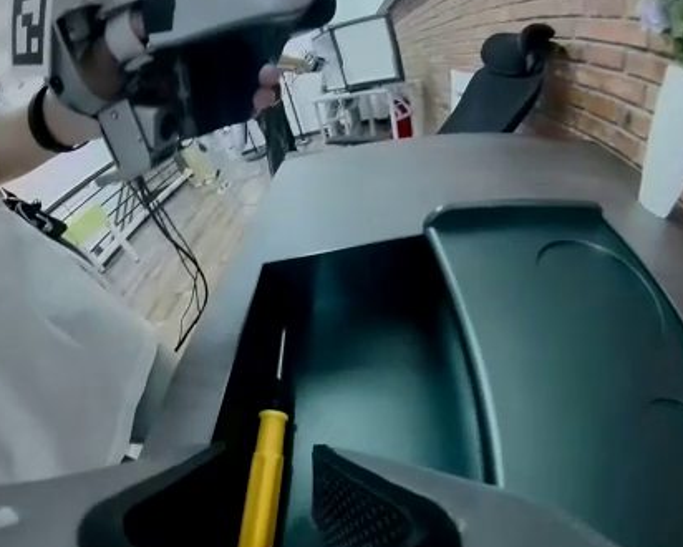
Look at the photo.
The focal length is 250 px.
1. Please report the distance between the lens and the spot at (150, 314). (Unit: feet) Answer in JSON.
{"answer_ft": 4.0}
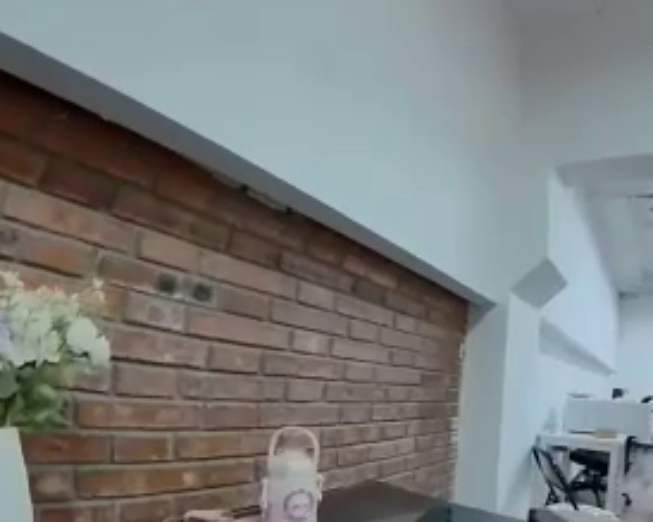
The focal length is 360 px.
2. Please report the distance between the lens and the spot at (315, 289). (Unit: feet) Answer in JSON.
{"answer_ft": 3.1}
